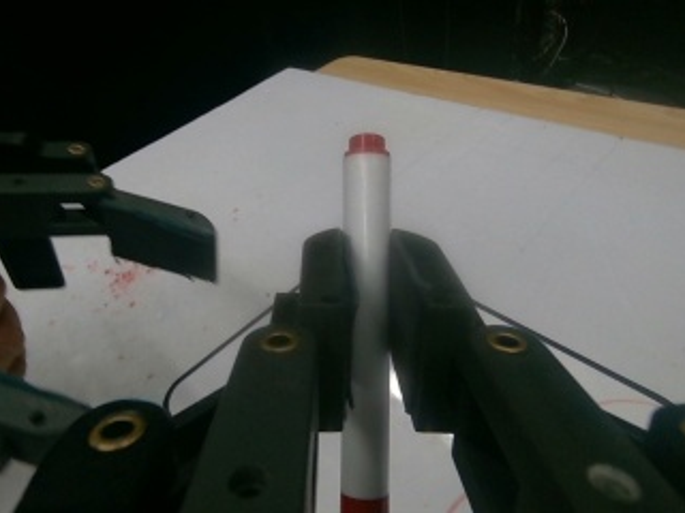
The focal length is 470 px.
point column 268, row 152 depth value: 436 millimetres
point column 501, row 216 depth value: 316 millimetres
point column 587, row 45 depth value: 1631 millimetres
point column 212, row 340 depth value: 276 millimetres
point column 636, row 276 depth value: 261 millimetres
